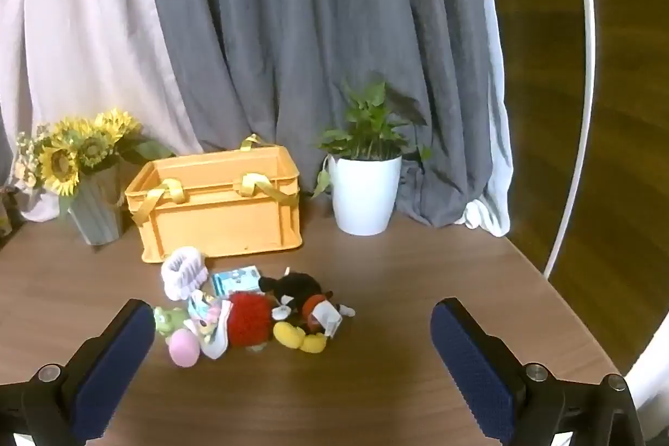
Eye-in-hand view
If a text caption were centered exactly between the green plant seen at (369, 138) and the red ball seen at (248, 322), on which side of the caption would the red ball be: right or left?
Left
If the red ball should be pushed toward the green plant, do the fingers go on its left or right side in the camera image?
Left
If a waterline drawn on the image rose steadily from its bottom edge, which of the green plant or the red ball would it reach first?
The red ball
